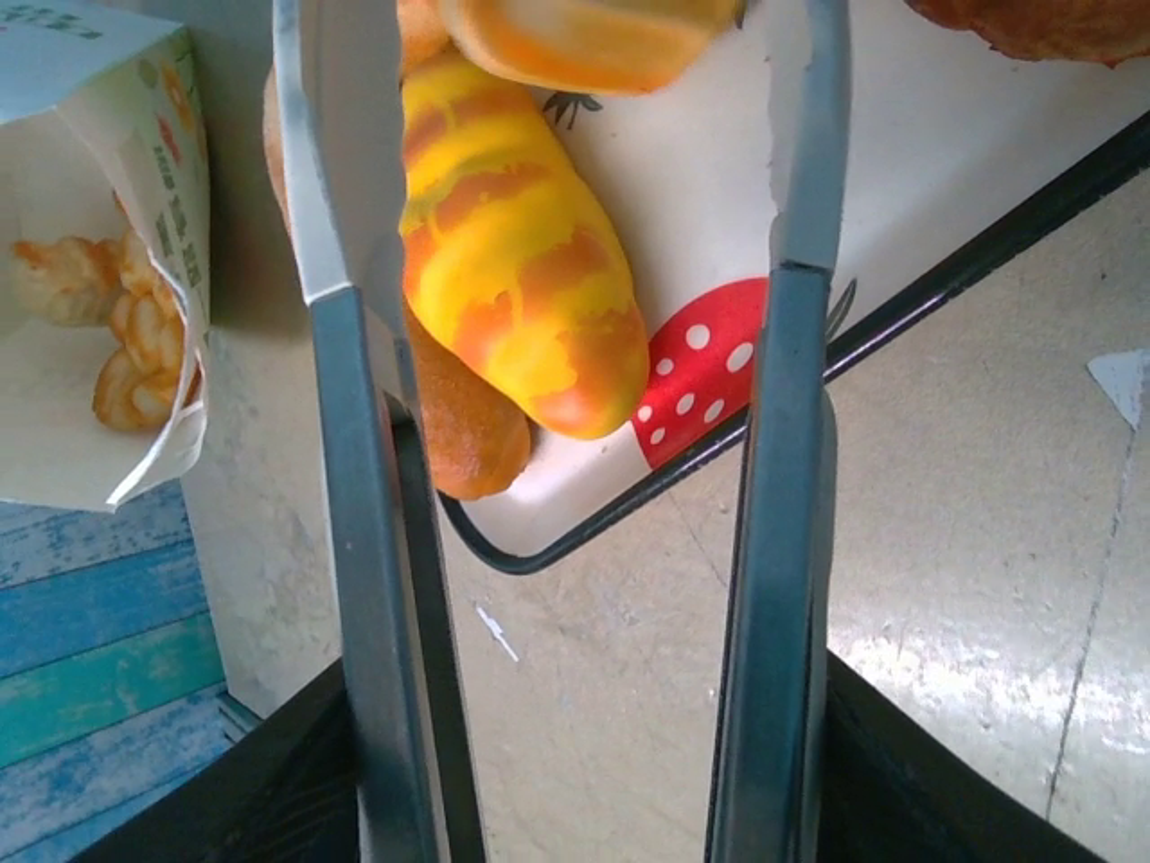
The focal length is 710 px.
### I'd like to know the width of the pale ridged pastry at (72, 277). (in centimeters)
6cm

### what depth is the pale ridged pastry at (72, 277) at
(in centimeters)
43cm

